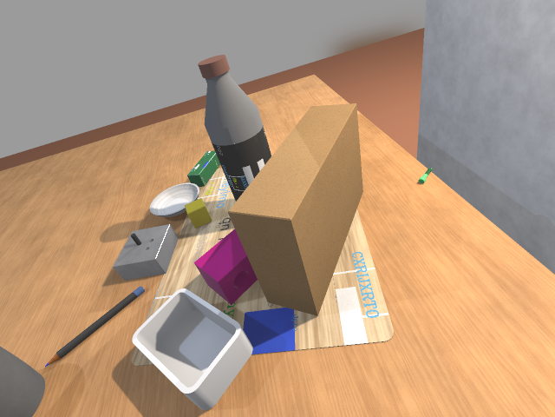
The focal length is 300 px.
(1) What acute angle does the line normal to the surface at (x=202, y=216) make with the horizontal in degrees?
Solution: 0 deg
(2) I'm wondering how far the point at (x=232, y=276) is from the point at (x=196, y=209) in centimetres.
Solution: 14.8 centimeters
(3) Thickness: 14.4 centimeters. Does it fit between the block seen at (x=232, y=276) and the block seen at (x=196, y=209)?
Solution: no
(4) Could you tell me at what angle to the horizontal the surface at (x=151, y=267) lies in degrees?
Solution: 90 deg
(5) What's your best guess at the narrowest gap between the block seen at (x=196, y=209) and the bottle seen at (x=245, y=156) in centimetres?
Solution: 4.4 centimeters
